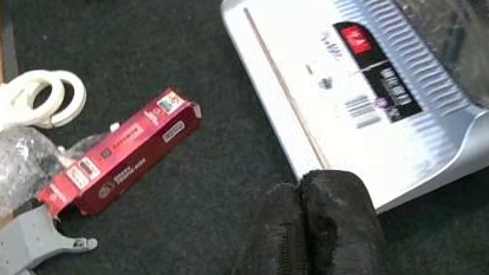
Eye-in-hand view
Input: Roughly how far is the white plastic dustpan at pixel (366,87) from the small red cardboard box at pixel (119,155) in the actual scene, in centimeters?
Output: about 20.4 cm
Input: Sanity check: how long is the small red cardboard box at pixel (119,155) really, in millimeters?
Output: about 137 mm
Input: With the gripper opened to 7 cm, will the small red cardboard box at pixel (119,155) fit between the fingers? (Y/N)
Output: Y
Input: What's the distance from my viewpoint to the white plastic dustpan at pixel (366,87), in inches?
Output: about 15.3 in
